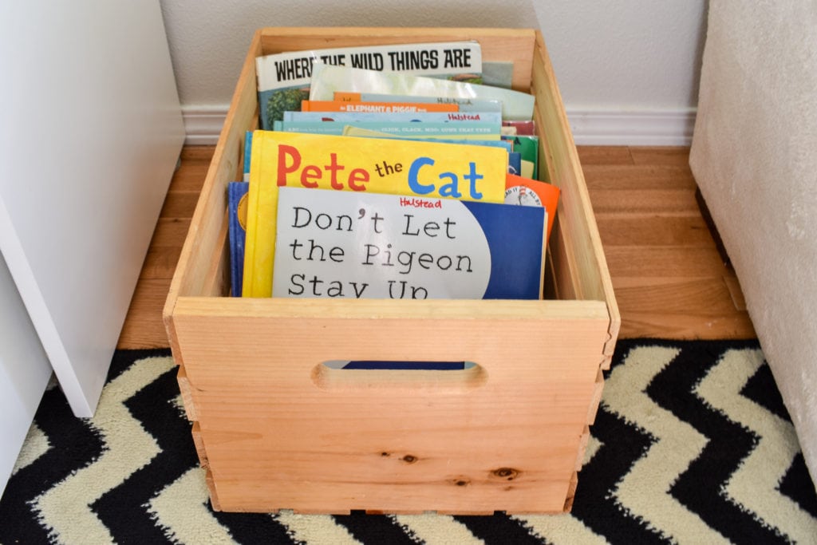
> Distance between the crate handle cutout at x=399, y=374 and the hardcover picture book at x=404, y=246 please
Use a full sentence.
As the crow flies, the crate handle cutout at x=399, y=374 to the hardcover picture book at x=404, y=246 is 0.104 meters.
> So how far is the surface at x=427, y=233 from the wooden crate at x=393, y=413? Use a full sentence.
The surface at x=427, y=233 and the wooden crate at x=393, y=413 sit about 0.144 meters from each other.
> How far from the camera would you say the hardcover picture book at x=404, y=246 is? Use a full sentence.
From the viewpoint of this photo, the hardcover picture book at x=404, y=246 is 0.936 meters away.
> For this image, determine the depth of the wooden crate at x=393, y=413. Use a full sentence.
From where the picture was taken, the wooden crate at x=393, y=413 is about 0.898 meters away.
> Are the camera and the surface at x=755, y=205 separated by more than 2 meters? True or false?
False.
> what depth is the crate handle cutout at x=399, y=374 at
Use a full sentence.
From the viewpoint of this photo, the crate handle cutout at x=399, y=374 is 0.898 meters away.
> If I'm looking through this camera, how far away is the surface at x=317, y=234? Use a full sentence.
Measured from the camera, the surface at x=317, y=234 is 0.937 meters away.
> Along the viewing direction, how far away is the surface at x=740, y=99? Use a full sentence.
The depth at the surface at x=740, y=99 is 1.140 meters.
